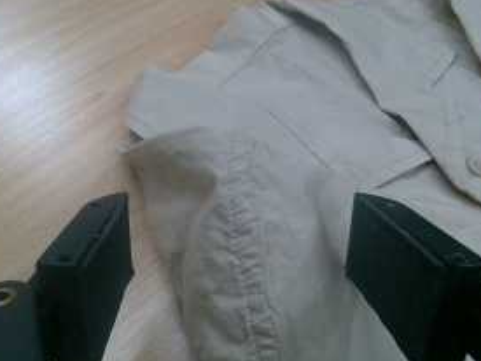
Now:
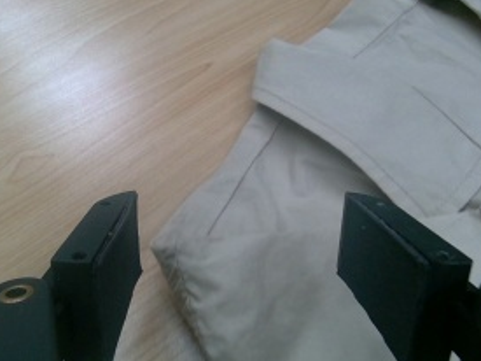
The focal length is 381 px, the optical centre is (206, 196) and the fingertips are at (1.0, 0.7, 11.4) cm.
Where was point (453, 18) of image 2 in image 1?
[320, 38]
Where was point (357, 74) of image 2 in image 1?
[213, 99]
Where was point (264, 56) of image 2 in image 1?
[137, 84]
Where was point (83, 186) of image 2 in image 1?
out of view
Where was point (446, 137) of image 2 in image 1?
[295, 154]
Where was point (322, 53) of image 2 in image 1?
[191, 78]
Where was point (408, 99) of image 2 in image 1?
[259, 120]
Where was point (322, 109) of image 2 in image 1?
[184, 135]
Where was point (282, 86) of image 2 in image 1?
[148, 112]
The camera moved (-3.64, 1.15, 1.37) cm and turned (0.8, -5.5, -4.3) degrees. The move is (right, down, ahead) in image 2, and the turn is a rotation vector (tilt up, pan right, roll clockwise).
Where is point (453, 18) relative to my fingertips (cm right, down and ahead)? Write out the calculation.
Match in image 1: (320, 38)
Lens distortion: small
Without the rotation = (320, 38) rotated by (-0.8, 5.5, 4.3) degrees = (372, 49)
Shift in x = 372 − 453 = -81 px
Pixels from centre = 372 − 206 = 166 px
Depth = (focal length × move right − pixels from centre × move ahead) / shift = (381 × (-3.64) − 166 × 1.37) / (-81) = (-1386.84 − 227.42) / (-81) = -1614.26 / (-81) = 19.9 cm
Right of the camera ≈ 13.1 cm
Down from the camera ≈ -9.5 cm
From the fingertips = (right, down, depth) − fingertips = (13.1, -9.5, 19.9) − (1.0, 0.7, 11.4) = (12.1, -10.2, 8.5) cm
If I closed now, would that point be between the fingertips? no
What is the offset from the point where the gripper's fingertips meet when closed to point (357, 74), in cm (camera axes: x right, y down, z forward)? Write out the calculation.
Match in image 1: (213, 99)
Lens distortion: small
Without the rotation = (213, 99) rotated by (-0.8, 5.5, 4.3) degrees = (257, 106)
Shift in x = 257 − 357 = -100 px
Pixels from centre = 257 − 206 = 51 px
Depth = (focal length × move right − pixels from centre × move ahead) / shift = (381 × (-3.64) − 51 × 1.37) / (-100) = (-1386.84 − 69.87) / (-100) = -1456.71 / (-100) = 14.6 cm
Right of the camera = (x − centre x) × depth / focal length = (357 − 206) × 14.6 / 381 = 5.8 cm
Down from the camera = (y − centre y) × depth / focal length = (74 − 196) × 14.6 / 381 = -4.7 cm
From the fingertips = (right, down, depth) − fingertips = (5.8, -4.7, 14.6) − (1.0, 0.7, 11.4) = (4.8, -5.4, 3.2) cm
If I closed now, would that point be between the fingertips? no
